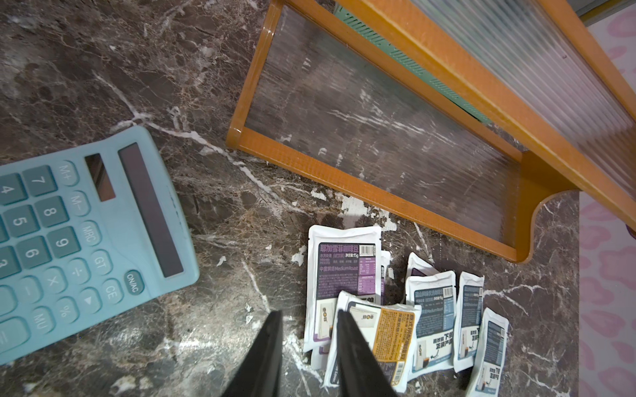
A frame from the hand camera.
- Output the position of the light-blue calculator minus the position of the fingertips, along camera axes x right, y down, z forward, in centimetres.
= (-16.0, -2.7, 6.3)
- How is the orange pouch positioned relative to the gripper's fingertips? Answer with x, y, z in centimetres, where the camera axes are x right, y down, z forward.
= (8.8, 9.7, 15.2)
